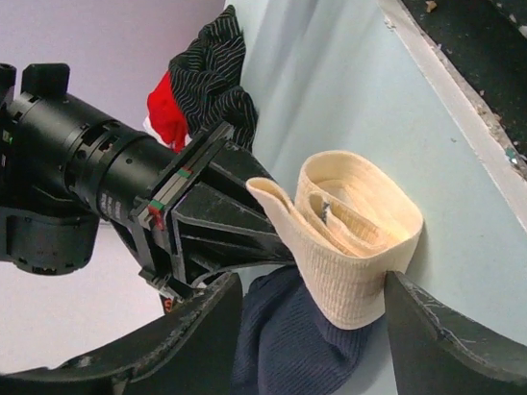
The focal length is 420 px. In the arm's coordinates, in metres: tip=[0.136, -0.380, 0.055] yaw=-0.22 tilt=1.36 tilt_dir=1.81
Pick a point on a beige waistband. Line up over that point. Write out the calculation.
Beige waistband: at (349, 225)
Going straight down, the gripper lands at: (323, 279)
Gap right in the picture ≈ -0.007 m, ignoring height (the point only appears right of the landing spot because of the viewpoint)
Gap up in the picture ≈ 0.023 m
Picture right, in the arm's axes = (cos(yaw), sin(yaw)) = (cos(-0.22), sin(-0.22)) = (0.976, -0.218)
Picture up, in the arm's axes = (-sin(yaw), cos(yaw)) = (0.218, 0.976)
Move = gap right × picture right + gap up × picture up = -0.007 × (0.976, -0.218) + 0.023 × (0.218, 0.976) = (-0.002, 0.024) m
Goal = tip + move = (0.136, -0.380) + (-0.002, 0.024) = (0.134, -0.356) m
Length of the move = √((-0.002)² + 0.024²) = 0.024 m
Lined up already (within 0.02 m)? 0.024 ≥ 0.02, so no
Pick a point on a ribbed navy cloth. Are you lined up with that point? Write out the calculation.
Ribbed navy cloth: at (211, 96)
Going straight down, the gripper lands at: (323, 279)
Gap right in the picture ≈ -0.219 m
Gap up in the picture ≈ 0.182 m
Picture right, in the arm's axes = (cos(yaw), sin(yaw)) = (cos(-0.22), sin(-0.22)) = (0.976, -0.218)
Picture up, in the arm's axes = (-sin(yaw), cos(yaw)) = (0.218, 0.976)
Move = gap right × picture right + gap up × picture up = -0.219 × (0.976, -0.218) + 0.182 × (0.218, 0.976) = (-0.174, 0.225) m
Goal = tip + move = (0.136, -0.380) + (-0.174, 0.225) = (-0.038, -0.155) m
Length of the move = √((-0.174)² + 0.225²) = 0.284 m
Lined up (within 0.02 m)? 0.284 ≥ 0.02, so no
